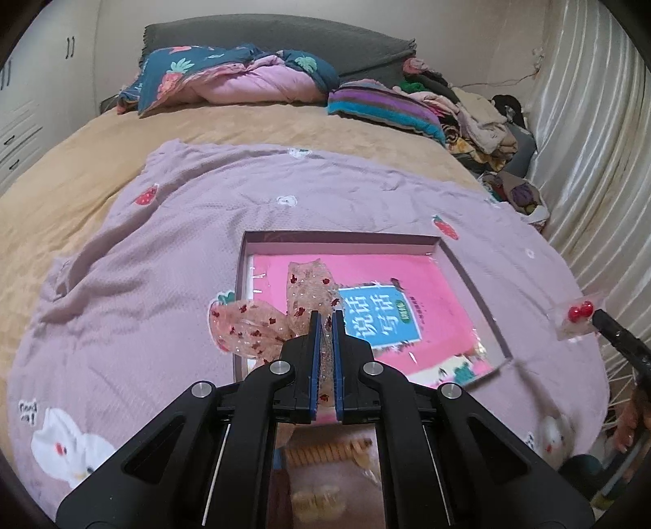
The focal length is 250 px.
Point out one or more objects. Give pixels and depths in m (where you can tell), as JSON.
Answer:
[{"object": "coiled hair tie", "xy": [325, 451]}, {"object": "tray", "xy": [444, 305], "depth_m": 0.319}, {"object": "sheer pink bow", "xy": [276, 321], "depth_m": 0.152}, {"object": "lilac blanket", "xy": [142, 264], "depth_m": 0.252}, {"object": "pink book", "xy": [407, 293], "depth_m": 0.323}]

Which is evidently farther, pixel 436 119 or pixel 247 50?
pixel 436 119

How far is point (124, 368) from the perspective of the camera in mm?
175

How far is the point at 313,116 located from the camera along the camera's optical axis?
0.907m

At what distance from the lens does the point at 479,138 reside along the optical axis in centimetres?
133.0

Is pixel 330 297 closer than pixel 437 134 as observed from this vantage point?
Yes

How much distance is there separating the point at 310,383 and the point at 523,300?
1.525ft

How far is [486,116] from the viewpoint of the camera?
1.290m

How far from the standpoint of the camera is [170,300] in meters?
0.240

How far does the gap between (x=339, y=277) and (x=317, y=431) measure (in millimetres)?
193

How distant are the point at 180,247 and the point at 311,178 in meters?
0.289

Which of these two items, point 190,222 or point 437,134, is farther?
point 437,134

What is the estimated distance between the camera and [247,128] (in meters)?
0.706

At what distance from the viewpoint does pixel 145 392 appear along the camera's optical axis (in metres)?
0.166

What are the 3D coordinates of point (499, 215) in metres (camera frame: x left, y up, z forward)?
(-0.496, 0.124, 0.583)

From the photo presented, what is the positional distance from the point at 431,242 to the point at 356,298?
6.88 inches

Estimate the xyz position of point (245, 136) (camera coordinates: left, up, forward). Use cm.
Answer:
(23.2, 35.8, 64.3)

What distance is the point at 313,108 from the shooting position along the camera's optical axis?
40.95 inches
